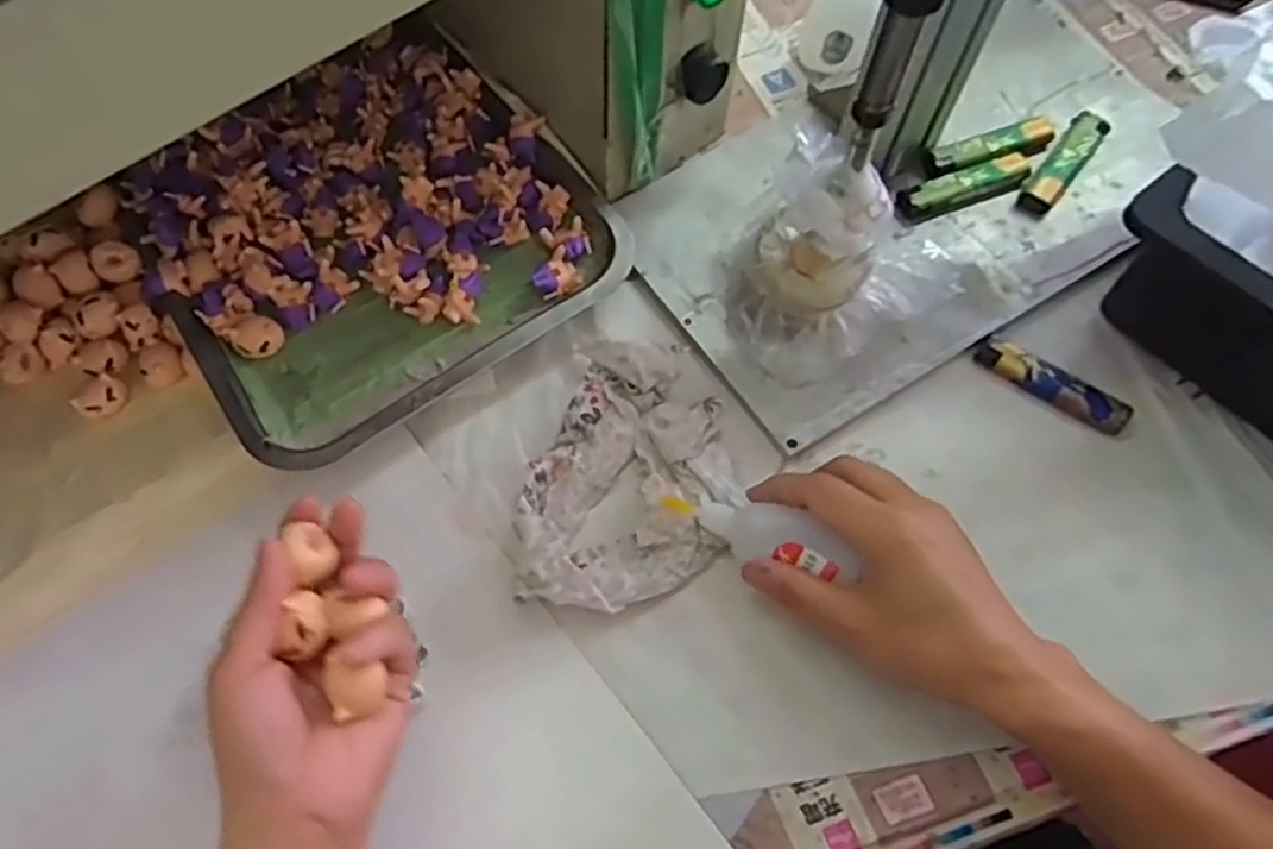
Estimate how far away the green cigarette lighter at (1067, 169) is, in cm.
50.9
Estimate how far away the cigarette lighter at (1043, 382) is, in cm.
45.8
